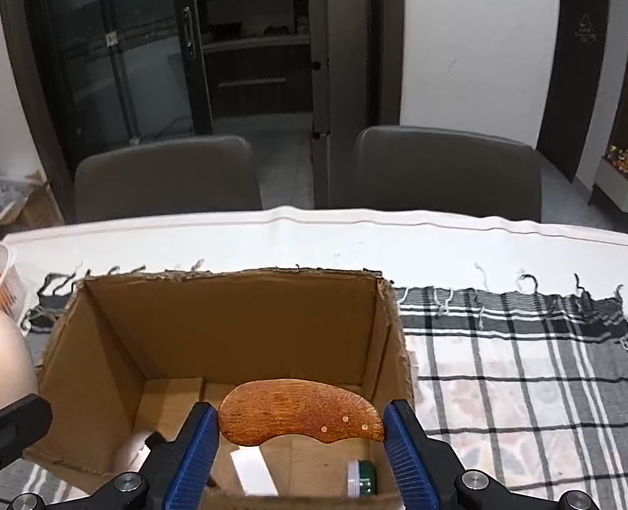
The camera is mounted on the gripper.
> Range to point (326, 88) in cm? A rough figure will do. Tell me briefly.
Looks like 149 cm.
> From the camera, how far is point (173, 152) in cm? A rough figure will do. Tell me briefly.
Close to 60 cm.
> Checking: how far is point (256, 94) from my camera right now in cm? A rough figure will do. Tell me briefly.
Maybe 308 cm.
